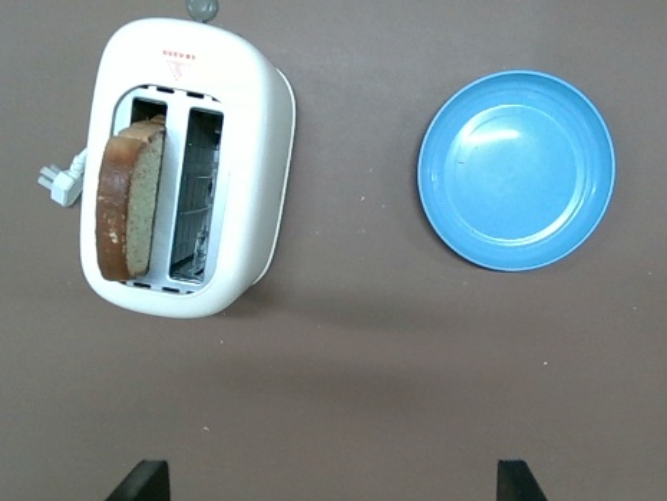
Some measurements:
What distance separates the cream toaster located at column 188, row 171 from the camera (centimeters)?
The depth is 43.7 cm.

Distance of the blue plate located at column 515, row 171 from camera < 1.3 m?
Yes.

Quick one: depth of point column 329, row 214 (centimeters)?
That's 58.0 cm.

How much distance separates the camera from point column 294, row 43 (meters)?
0.557 m, roughly.

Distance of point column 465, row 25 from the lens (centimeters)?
I'd estimate 55.0 cm.

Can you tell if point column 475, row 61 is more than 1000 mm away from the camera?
No.

